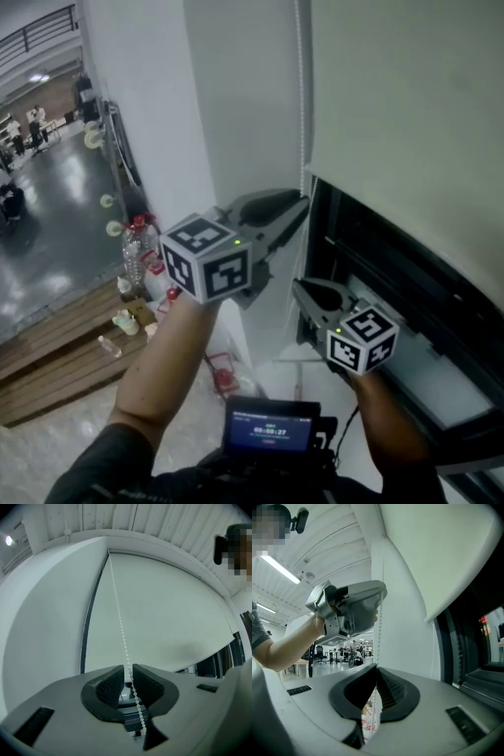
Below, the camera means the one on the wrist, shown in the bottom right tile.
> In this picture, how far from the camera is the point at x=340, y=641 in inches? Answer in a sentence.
Along the camera's viewing axis, the point at x=340, y=641 is 6.3 inches out.
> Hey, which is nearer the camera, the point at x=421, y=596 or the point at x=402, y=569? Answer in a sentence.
Between the point at x=421, y=596 and the point at x=402, y=569, the lens is nearest to the point at x=421, y=596.
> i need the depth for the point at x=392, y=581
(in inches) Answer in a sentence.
The camera is separated from the point at x=392, y=581 by 13.1 inches.
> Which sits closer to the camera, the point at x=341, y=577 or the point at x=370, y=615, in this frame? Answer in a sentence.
From the camera's viewpoint, the closer of the point at x=341, y=577 and the point at x=370, y=615 is the point at x=370, y=615.
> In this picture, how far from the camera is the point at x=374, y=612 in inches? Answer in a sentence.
By my estimate, the point at x=374, y=612 is 6.7 inches from the camera.
